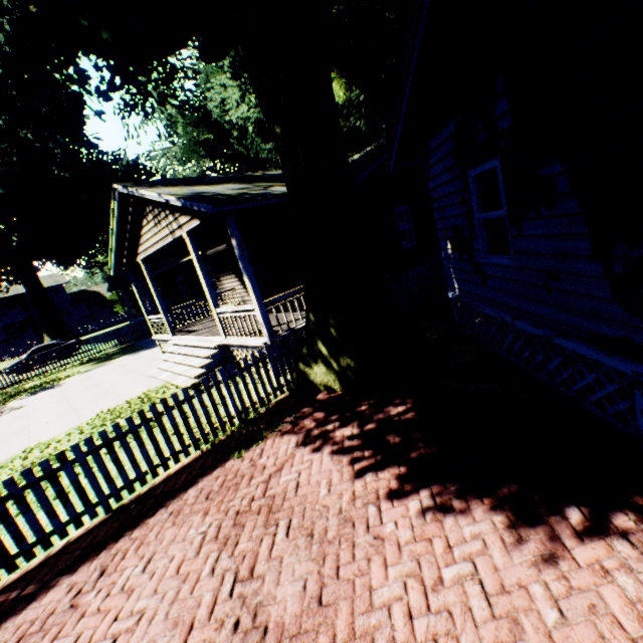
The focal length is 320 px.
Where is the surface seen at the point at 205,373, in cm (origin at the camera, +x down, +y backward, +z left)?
(163, -1012, 365)

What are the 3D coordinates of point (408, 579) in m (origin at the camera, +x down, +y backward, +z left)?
(2.36, -2.95, -0.80)

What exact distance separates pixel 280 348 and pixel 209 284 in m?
3.95

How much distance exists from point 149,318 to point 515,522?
16.2 meters

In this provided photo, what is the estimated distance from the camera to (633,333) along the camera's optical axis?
3238 mm

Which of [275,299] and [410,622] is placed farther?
[275,299]

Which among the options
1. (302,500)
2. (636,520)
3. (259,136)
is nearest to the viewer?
(636,520)

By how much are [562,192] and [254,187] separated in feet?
26.0

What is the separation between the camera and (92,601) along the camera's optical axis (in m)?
3.66

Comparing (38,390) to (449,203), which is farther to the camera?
(38,390)

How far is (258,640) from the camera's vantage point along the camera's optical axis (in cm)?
281

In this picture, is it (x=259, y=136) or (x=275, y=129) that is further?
(x=259, y=136)

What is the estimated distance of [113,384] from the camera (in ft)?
43.7

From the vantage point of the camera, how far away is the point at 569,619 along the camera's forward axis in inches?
93.4

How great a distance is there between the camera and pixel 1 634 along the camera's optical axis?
3.58 meters

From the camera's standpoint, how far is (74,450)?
4.83m

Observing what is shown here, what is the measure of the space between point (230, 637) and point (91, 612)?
1848mm

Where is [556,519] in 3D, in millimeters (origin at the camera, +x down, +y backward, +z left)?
(1901, -3080, -2247)

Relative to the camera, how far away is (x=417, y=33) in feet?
16.1

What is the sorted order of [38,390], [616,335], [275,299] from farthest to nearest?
1. [38,390]
2. [275,299]
3. [616,335]

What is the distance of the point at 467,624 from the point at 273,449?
3.61 metres

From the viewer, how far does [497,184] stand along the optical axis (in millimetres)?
7402

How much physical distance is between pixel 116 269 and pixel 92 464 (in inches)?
426
